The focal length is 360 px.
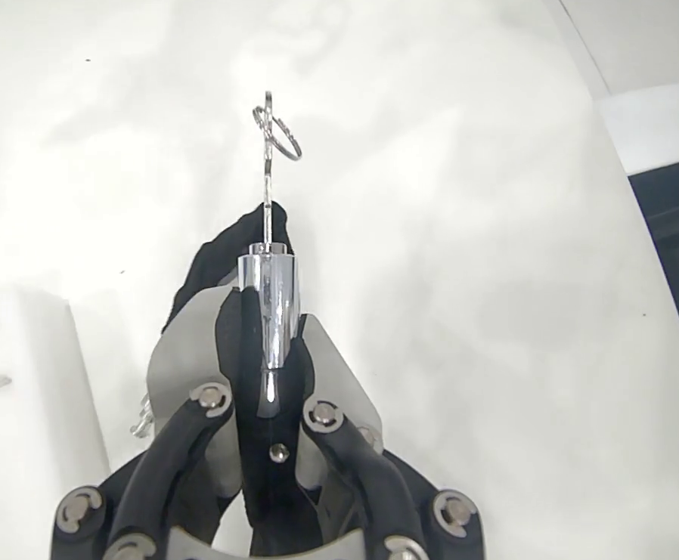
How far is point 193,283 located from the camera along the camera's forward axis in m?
0.216

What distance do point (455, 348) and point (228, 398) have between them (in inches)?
6.77

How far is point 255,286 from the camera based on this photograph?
108mm

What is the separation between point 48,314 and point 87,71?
0.193 metres

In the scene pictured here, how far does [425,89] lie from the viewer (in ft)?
0.892

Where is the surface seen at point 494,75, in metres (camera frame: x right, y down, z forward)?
(0.104, -0.139, 0.279)

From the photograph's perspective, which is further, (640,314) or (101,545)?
(640,314)

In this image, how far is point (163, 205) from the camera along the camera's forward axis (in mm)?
235

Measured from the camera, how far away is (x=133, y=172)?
0.239 meters

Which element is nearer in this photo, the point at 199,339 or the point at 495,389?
the point at 199,339

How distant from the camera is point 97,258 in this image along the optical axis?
8.70 inches

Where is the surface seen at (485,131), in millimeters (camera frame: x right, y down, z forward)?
(95, -97, 267)

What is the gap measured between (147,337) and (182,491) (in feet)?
0.557

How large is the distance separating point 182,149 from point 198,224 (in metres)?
0.058

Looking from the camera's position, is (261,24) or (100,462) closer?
(100,462)

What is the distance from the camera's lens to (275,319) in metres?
0.106

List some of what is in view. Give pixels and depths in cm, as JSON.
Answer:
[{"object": "white table", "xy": [487, 220], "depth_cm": 25.0}, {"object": "chrome lock barrel", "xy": [269, 311], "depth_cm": 10.6}]

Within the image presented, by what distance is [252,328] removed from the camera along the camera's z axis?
0.104 metres
